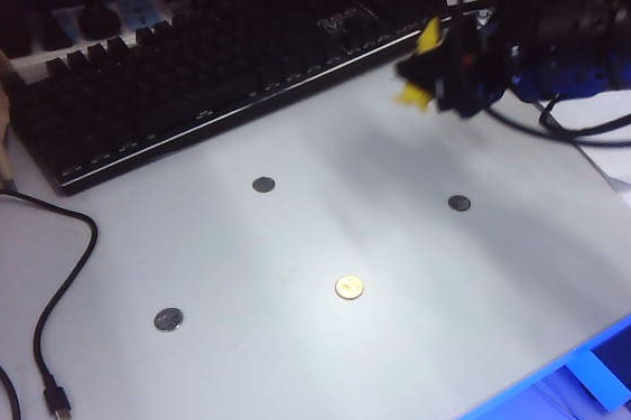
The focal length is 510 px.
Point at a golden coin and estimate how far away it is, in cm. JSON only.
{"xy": [349, 287], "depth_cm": 36.5}
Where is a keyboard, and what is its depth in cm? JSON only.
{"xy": [117, 104], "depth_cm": 42.9}
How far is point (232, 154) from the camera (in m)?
0.45
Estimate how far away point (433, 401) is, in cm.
31.7
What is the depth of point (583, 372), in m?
1.12
